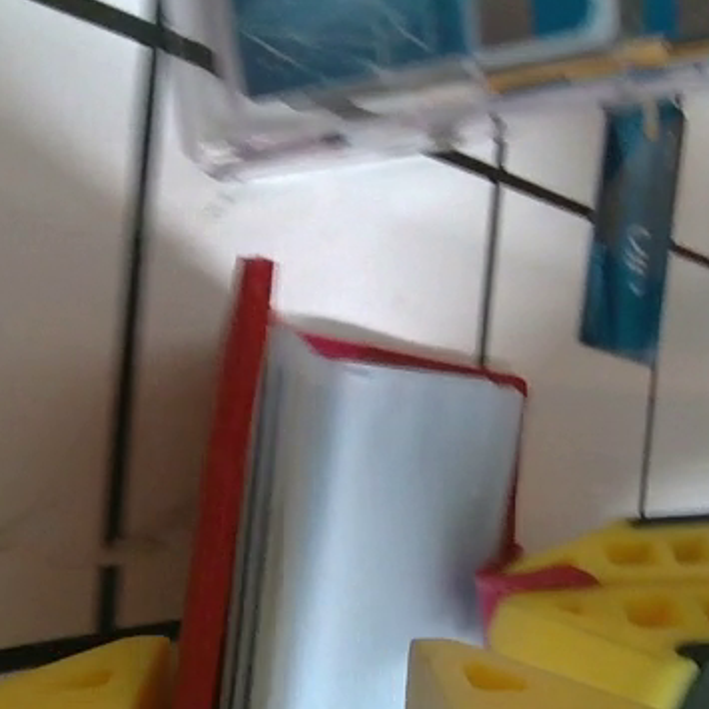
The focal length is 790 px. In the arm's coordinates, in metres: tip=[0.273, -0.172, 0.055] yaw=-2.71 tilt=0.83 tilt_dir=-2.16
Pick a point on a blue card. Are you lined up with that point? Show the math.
Blue card: pixel (634, 224)
Where the gripper would land if it went straight down: (93, 584)
Offset right in the image ≈ 0.183 m
Offset up in the image ≈ 0.074 m
Image right, in the arm's axes = (cos(yaw), sin(yaw)) = (cos(-2.71), sin(-2.71)) = (-0.908, -0.418)
Image up, in the arm's axes = (-sin(yaw), cos(yaw)) = (0.418, -0.908)
Move = offset right · image right + offset up · image up = 0.183 · (-0.908, -0.418) + 0.074 · (0.418, -0.908) = (-0.135, -0.144) m
Target = tip + move = (0.273, -0.172) + (-0.135, -0.144) = (0.138, -0.316) m
Distance to move = √((-0.135)² + (-0.144)²) = 0.197 m
Lined up (within 0.02 m)? 0.197 ≥ 0.02, so no
